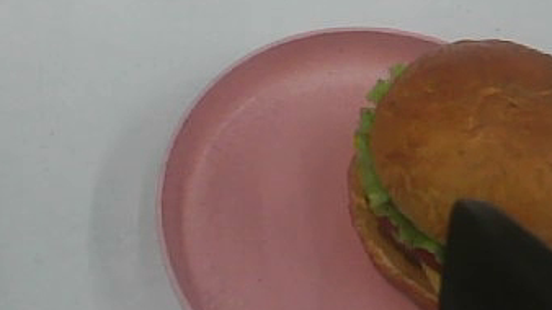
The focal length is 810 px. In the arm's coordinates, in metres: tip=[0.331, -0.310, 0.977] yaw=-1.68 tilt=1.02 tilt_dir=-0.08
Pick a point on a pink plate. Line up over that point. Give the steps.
Pink plate: at (258, 234)
Spot straight below the gripper: below the image
Offset right in the image ≈ 0.016 m
Offset up in the image ≈ 0.113 m
Image right, in the arm's axes = (cos(yaw), sin(yaw)) = (cos(-1.68), sin(-1.68)) = (-0.109, -0.994)
Image up, in the arm's axes = (-sin(yaw), cos(yaw)) = (0.994, -0.109)
Move = offset right * image right + offset up * image up = 0.016 * (-0.109, -0.994) + 0.113 * (0.994, -0.109) = (0.111, -0.028) m
Target = tip + move = (0.331, -0.310) + (0.111, -0.028) = (0.442, -0.338) m
Length of the move = sqrt(0.111^2 + (-0.028)^2) = 0.114 m
Already lined up (within 0.02 m)? 0.114 >= 0.02, so no
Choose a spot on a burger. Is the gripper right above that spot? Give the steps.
Burger: at (492, 142)
Spot straight below the gripper: below the image
Offset right in the image ≈ 0.101 m
Offset up in the image ≈ 0.107 m
Image right, in the arm's axes = (cos(yaw), sin(yaw)) = (cos(-1.68), sin(-1.68)) = (-0.109, -0.994)
Image up, in the arm's axes = (-sin(yaw), cos(yaw)) = (0.994, -0.109)
Move = offset right * image right + offset up * image up = 0.101 * (-0.109, -0.994) + 0.107 * (0.994, -0.109) = (0.095, -0.112) m
Target = tip + move = (0.331, -0.310) + (0.095, -0.112) = (0.426, -0.422) m
Length of the move = sqrt(0.095^2 + (-0.112)^2) = 0.147 m
Lined up (within 0.02 m)? 0.147 >= 0.02, so no
